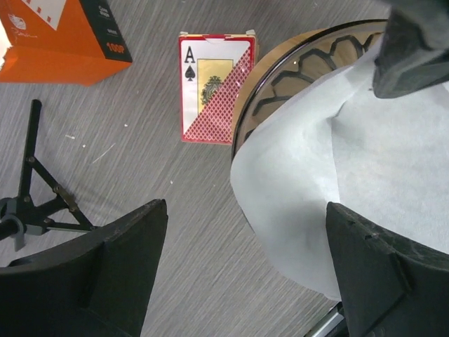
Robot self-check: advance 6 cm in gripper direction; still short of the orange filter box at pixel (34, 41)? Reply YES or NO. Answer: YES
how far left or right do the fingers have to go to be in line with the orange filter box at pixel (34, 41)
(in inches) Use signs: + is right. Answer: -4.9
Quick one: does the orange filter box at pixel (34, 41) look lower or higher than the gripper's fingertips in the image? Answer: higher
